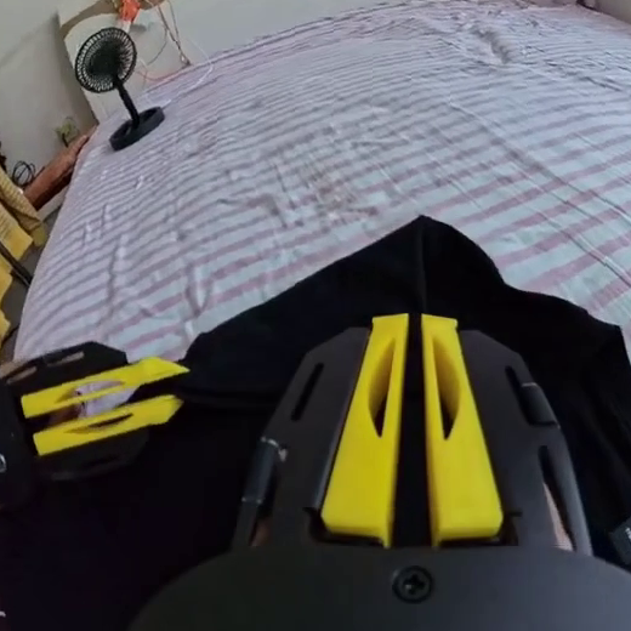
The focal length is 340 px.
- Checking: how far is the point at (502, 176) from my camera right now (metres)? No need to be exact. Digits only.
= 0.40
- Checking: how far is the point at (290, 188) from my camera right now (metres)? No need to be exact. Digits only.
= 0.52
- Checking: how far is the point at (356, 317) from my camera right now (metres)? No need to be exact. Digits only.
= 0.31
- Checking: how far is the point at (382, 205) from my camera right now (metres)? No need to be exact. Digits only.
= 0.44
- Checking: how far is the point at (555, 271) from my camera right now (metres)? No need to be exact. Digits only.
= 0.28
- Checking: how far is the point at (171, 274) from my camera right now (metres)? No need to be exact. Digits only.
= 0.50
